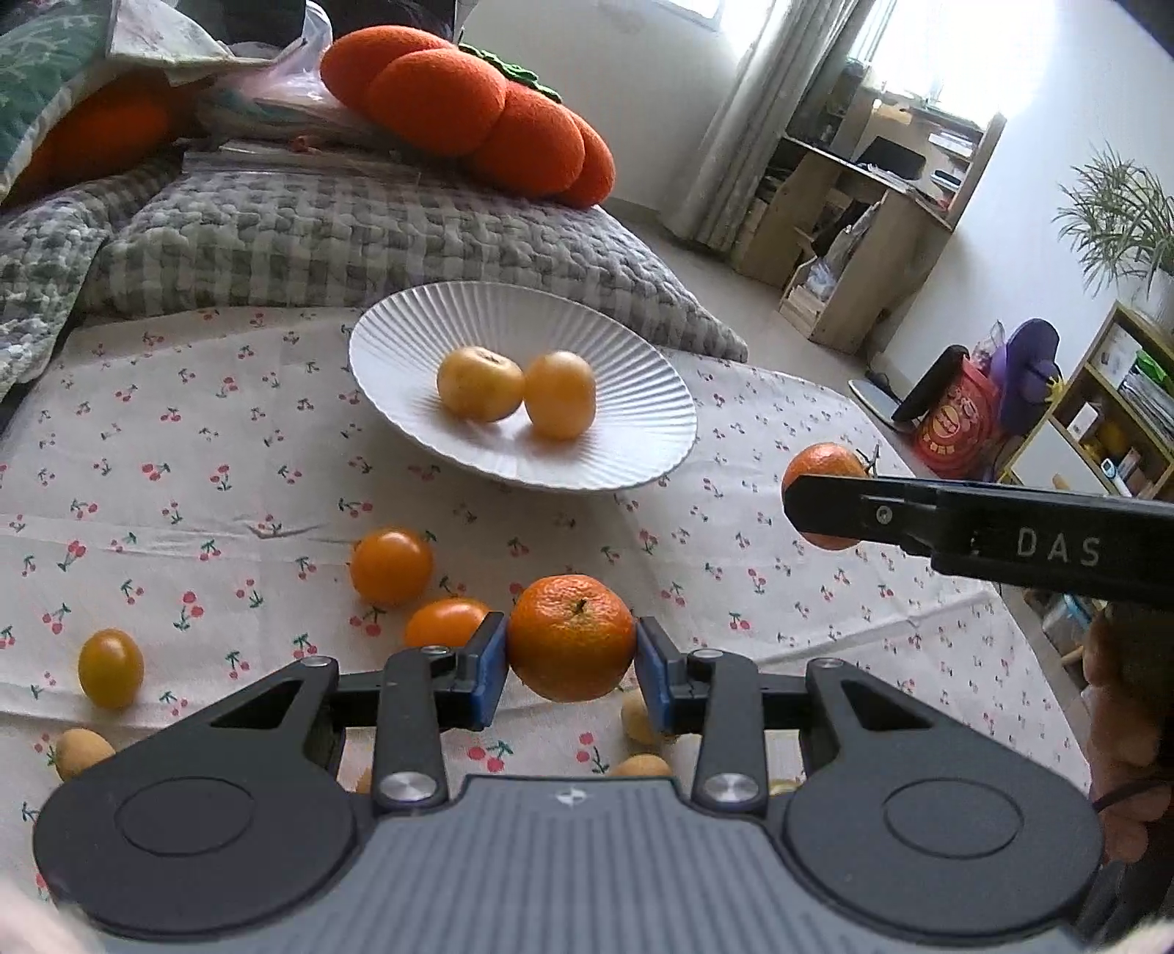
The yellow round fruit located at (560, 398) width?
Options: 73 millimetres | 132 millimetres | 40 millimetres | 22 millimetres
40 millimetres
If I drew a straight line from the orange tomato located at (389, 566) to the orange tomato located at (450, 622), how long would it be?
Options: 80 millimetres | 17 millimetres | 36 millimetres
36 millimetres
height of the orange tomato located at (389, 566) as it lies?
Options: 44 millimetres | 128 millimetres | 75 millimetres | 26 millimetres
26 millimetres
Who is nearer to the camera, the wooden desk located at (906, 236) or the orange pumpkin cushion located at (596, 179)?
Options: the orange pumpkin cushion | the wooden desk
the orange pumpkin cushion
